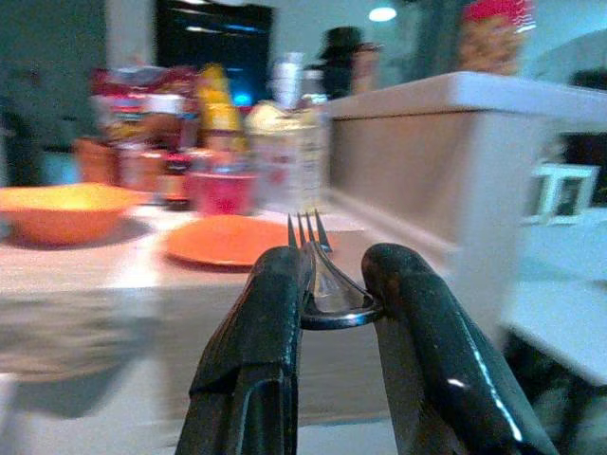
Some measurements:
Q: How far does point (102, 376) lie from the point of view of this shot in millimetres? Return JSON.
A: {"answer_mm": 408}
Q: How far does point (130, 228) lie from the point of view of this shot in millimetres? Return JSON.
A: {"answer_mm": 571}
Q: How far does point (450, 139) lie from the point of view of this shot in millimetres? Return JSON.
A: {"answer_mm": 493}
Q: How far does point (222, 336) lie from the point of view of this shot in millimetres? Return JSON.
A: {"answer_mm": 68}
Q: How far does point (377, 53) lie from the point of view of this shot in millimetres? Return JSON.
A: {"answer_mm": 836}
